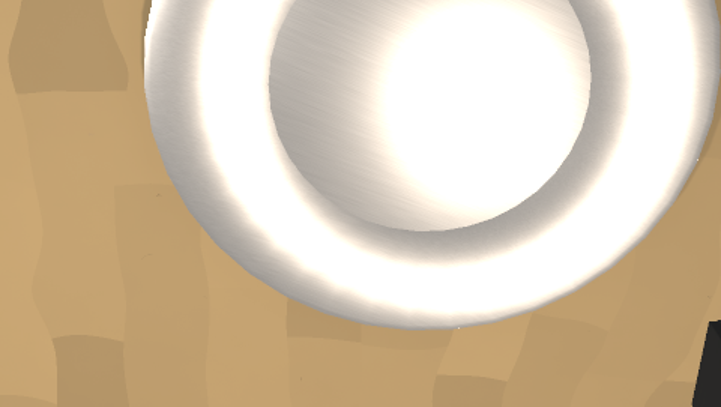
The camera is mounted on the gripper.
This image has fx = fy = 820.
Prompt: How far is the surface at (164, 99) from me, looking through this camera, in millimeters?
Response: 378 mm or so.

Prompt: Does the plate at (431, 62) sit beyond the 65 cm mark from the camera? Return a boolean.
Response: false

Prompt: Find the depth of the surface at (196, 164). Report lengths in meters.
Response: I'd estimate 0.395 m.

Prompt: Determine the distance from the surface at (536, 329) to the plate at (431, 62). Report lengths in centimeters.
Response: It comes to 16.8 cm.

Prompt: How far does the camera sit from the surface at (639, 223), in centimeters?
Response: Around 40.2 cm.

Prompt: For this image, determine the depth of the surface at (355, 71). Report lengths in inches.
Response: Around 14.9 in.

